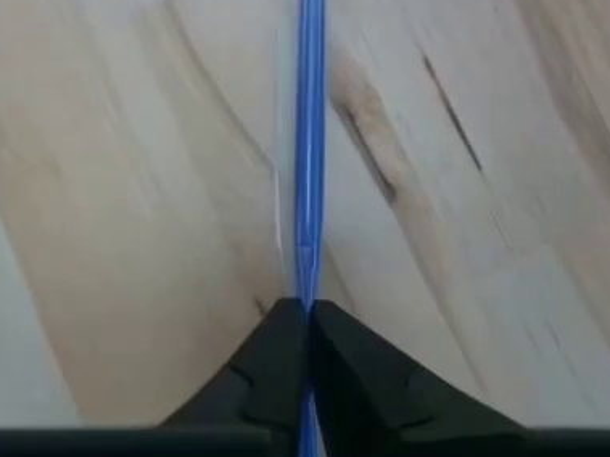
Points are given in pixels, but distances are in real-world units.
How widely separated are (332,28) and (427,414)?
0.272 feet

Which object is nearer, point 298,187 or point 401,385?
point 401,385

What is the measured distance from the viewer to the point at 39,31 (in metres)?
0.108

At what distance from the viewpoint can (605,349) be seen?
4.31 inches

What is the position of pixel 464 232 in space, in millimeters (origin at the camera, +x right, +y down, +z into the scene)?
(32, 1, 110)

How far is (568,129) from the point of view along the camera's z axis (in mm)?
114

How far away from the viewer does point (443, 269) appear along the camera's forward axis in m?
0.109

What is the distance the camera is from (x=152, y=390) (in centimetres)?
10.2

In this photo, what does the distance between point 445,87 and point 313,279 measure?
4.9 cm

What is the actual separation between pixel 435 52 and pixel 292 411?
8.4 centimetres

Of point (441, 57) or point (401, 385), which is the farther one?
point (441, 57)

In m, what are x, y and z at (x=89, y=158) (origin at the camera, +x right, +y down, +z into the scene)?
(-0.046, -0.015, 0.106)

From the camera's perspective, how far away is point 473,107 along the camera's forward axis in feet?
0.371

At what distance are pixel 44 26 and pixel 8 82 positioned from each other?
0.048ft

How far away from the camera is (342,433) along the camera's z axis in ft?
0.263

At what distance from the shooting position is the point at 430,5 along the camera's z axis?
0.115 m

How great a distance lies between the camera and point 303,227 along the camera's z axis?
10.7cm

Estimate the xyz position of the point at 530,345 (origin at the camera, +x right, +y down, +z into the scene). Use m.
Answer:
(0.045, 0.023, 0.109)

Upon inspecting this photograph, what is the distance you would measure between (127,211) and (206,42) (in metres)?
0.040

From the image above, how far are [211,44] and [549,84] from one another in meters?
0.072

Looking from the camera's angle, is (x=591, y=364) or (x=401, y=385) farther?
(x=591, y=364)
